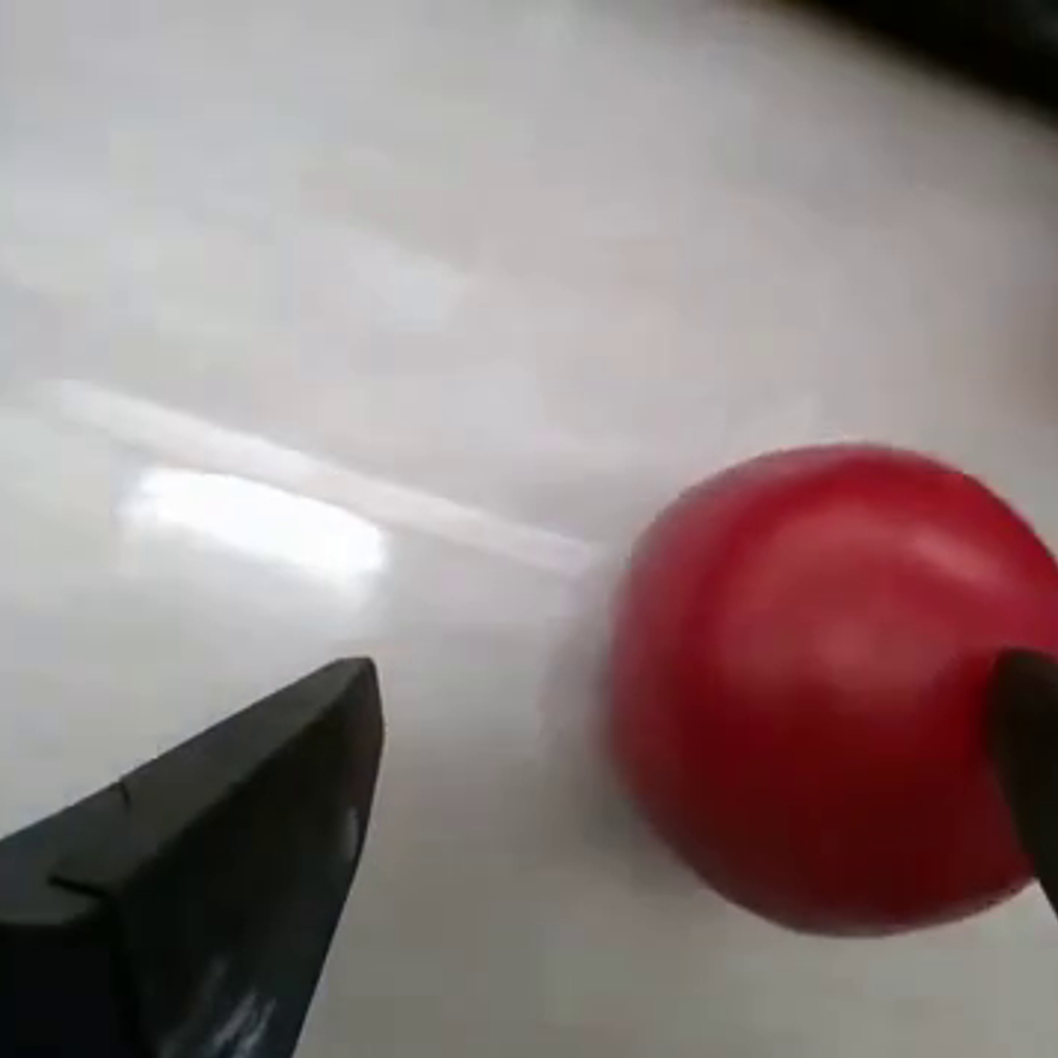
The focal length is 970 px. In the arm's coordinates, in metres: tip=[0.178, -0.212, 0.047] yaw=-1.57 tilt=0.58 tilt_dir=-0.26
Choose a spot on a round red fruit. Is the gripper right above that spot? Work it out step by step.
Round red fruit: at (852, 683)
Going straight down, the gripper lands at: (667, 703)
Error right in the picture: about 0.019 m
Error up in the picture: about 0.002 m
Picture right, in the arm's axes = (cos(yaw), sin(yaw)) = (cos(-1.57), sin(-1.57)) = (0.001, -1.000)
Picture up, in the arm's axes = (-sin(yaw), cos(yaw)) = (1.000, 0.001)
Move = error right * picture right + error up * picture up = 0.019 * (0.001, -1.000) + 0.002 * (1.000, 0.001) = (0.002, -0.019) m
Target = tip + move = (0.178, -0.212) + (0.002, -0.019) = (0.180, -0.231) m
Length of the move = sqrt(0.002^2 + (-0.019)^2) = 0.019 m
Lined up (within 0.02 m)? 0.019 < 0.02, so yes
